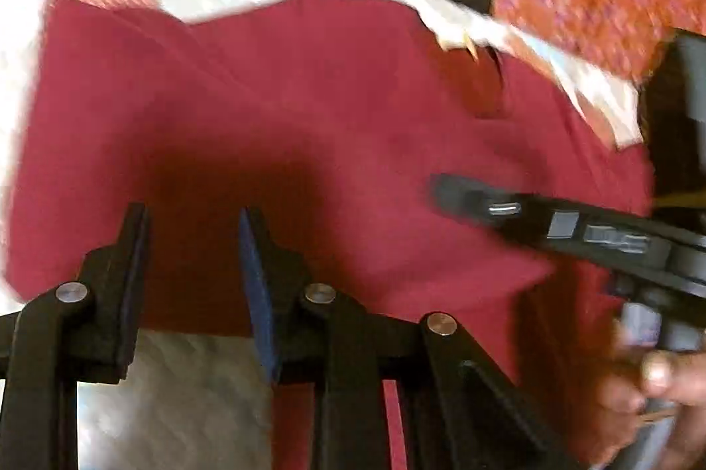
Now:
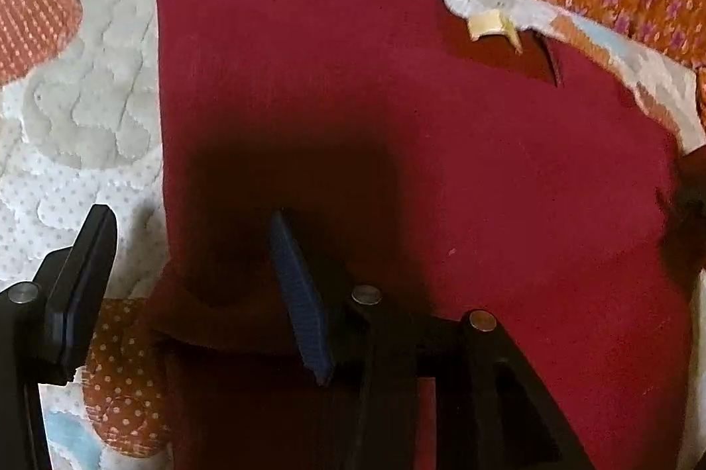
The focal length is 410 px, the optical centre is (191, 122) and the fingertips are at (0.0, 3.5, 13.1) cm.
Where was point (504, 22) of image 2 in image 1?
[466, 38]
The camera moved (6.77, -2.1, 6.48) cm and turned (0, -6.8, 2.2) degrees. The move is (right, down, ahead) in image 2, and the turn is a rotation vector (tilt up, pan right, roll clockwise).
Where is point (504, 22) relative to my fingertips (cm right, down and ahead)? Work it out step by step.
In image 1: (466, 38)
Lens distortion: too large to triangulate
Estimated depth ≈ 20.0 cm
Right of the camera ≈ 20.0 cm
Down from the camera ≈ -6.4 cm
From the fingertips = (right, down, depth) - fingertips = (20.0, -6.4, 20.0) - (0.0, 3.5, 13.1) = (20.0, -9.9, 6.9) cm
Between the fingers? no
